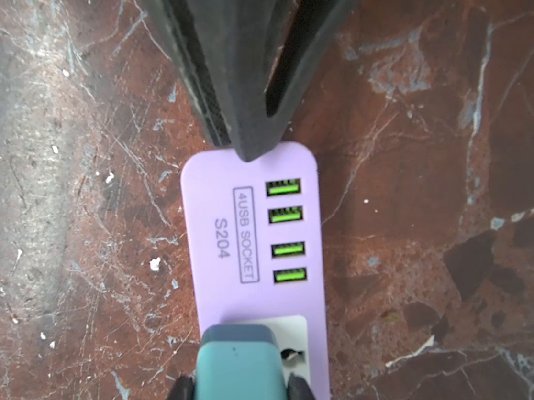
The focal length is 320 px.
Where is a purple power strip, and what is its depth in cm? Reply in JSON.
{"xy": [233, 234], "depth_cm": 11.4}
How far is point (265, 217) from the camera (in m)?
0.114
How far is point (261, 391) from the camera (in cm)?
8.3
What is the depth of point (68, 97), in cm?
13.8
